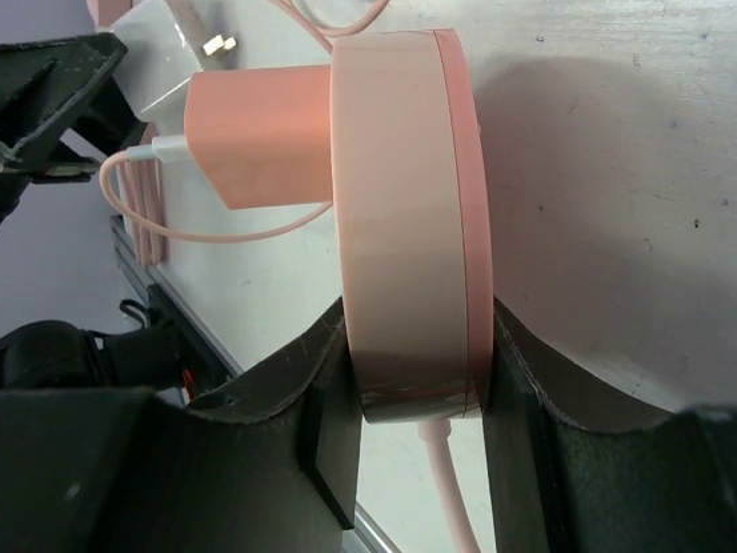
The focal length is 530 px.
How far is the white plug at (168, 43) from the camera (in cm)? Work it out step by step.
Physical size ≈ 6.5 cm
Opposite edges: (123, 94), (197, 13)
Size in pixels = sqrt((197 - 123)^2 + (94 - 13)^2) = 110 px
Distance from the camera = focal length * physical size / size in pixels = 530 * 6.5 / 110 = 31.3 cm
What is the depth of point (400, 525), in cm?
26.2
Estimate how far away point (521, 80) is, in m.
0.155
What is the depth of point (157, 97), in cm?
30.5
